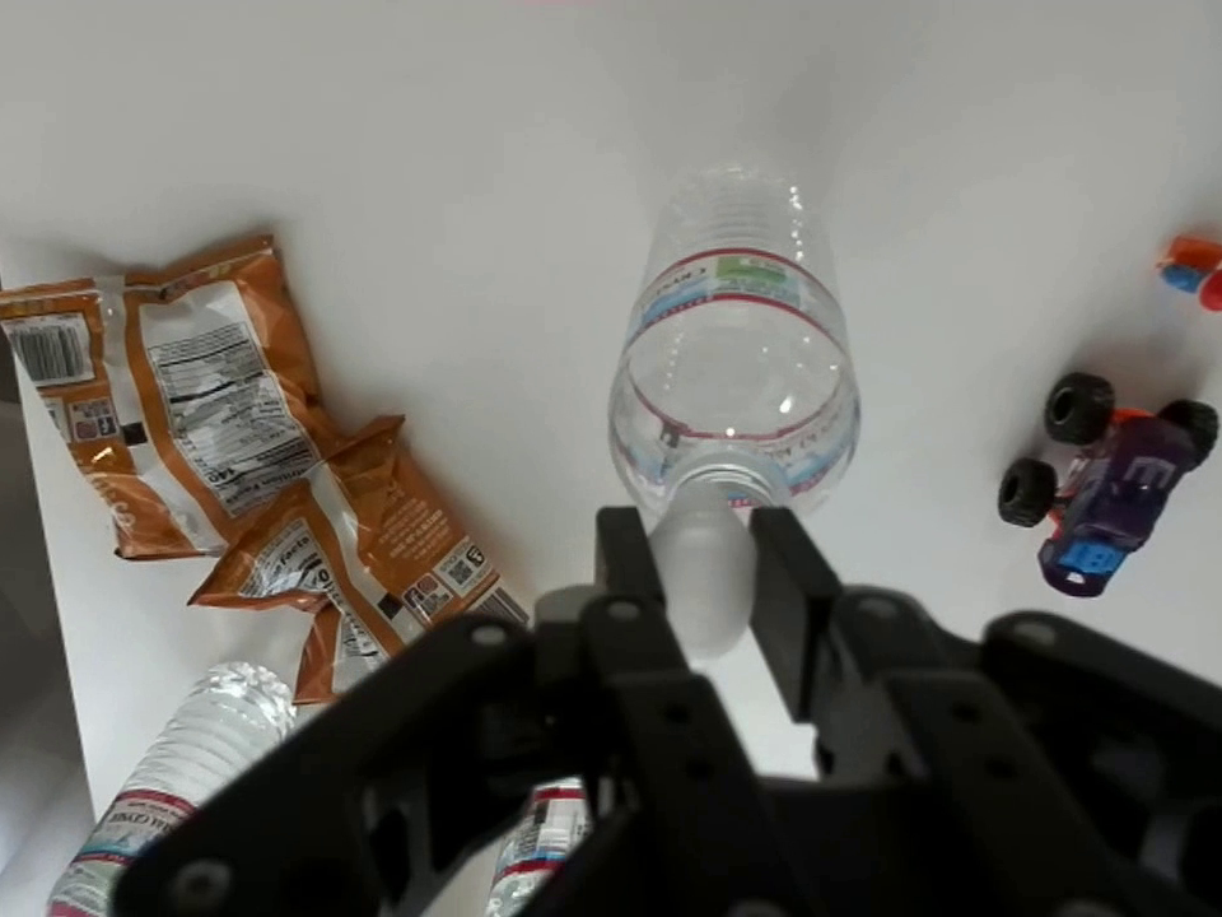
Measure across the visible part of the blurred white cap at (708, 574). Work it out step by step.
Real size ≈ 3.1 cm
Opposite edges: (687, 486), (728, 651)
Apparent size = √((728 - 687)² + (651 - 486)²) = 170 px
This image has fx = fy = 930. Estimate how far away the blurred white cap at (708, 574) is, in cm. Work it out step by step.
Depth = focal length × real size / apparent size = 930 × 3.1 / 170 = 17.0 cm
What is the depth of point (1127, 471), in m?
0.336
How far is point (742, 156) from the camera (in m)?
0.344
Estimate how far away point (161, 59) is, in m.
0.369
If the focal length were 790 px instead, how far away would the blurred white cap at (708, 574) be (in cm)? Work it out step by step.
Depth = focal length × real size / apparent size = 790 × 3.1 / 170 = 14.4 cm
